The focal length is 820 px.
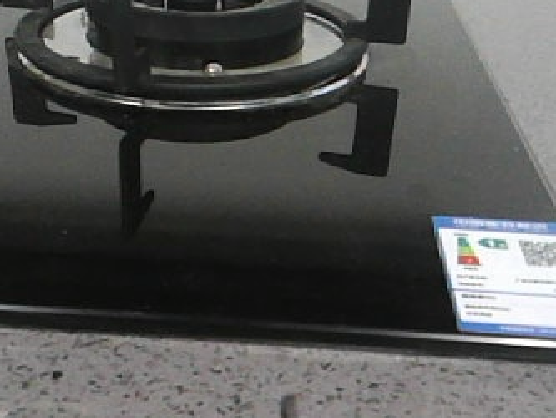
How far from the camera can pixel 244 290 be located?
9.40 inches

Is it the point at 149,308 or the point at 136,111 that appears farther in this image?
the point at 136,111

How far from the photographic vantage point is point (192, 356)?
219mm

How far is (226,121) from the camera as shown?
0.353 m

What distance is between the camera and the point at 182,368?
214 millimetres

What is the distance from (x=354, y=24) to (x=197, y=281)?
0.220 meters

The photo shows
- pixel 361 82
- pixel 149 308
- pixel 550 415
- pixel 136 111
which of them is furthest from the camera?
pixel 361 82

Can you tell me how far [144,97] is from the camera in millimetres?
358

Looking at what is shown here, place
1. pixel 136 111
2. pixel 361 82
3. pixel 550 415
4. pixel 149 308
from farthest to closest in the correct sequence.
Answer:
1. pixel 361 82
2. pixel 136 111
3. pixel 149 308
4. pixel 550 415

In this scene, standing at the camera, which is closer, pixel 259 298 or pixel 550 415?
pixel 550 415

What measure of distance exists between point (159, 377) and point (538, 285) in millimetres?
117

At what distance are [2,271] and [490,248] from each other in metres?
0.152

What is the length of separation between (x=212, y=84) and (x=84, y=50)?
8.1 centimetres

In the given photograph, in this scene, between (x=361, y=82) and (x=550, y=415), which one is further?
(x=361, y=82)

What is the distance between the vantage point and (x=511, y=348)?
0.730ft

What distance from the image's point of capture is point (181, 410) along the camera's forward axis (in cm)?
20.0

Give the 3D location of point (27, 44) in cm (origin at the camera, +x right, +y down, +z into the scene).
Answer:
(-11.8, -7.7, 39.4)

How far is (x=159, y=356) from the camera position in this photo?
21.8 cm

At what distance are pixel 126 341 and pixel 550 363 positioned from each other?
0.382ft

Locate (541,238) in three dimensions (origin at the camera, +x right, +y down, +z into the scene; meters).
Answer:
(0.087, 0.010, 0.273)

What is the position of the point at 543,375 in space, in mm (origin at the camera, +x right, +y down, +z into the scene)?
(71, 45, 221)

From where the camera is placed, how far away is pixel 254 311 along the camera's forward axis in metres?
0.230

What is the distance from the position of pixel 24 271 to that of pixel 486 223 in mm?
152
